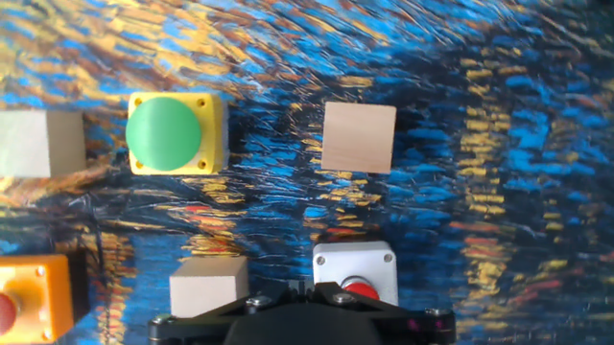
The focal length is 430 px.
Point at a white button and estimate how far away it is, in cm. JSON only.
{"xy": [354, 273], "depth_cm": 37.2}
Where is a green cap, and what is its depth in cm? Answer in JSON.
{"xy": [165, 129], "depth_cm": 34.9}
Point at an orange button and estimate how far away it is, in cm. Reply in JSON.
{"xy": [28, 297], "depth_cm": 38.7}
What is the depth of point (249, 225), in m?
0.436
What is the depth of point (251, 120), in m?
0.430
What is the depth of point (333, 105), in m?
0.369
